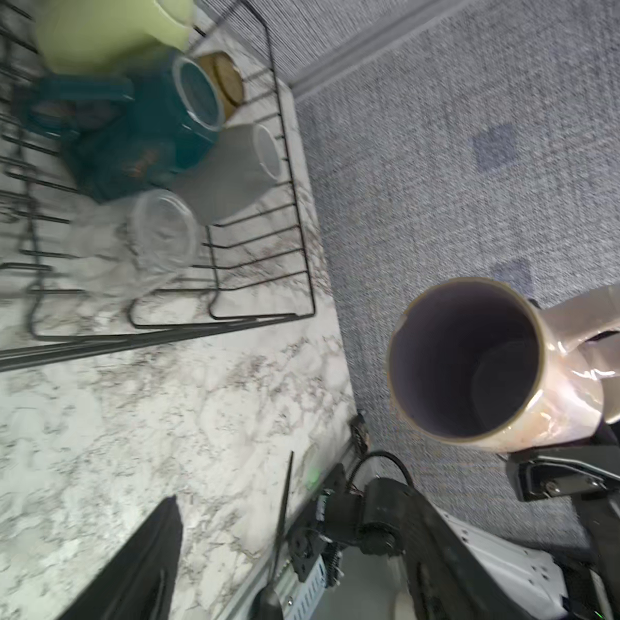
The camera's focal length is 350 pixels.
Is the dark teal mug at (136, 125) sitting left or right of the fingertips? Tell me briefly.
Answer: Left for the dark teal mug at (136, 125).
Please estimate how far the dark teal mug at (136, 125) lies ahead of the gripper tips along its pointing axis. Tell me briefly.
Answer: Around 20.5 centimetres forward.
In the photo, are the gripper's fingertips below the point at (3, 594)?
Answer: No.
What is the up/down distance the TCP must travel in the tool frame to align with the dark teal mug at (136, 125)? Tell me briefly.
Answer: 9.2 centimetres up in the tool frame.
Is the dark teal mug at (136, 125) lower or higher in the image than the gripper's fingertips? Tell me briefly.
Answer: In the image, the dark teal mug at (136, 125) appears higher than the gripper's fingertips.
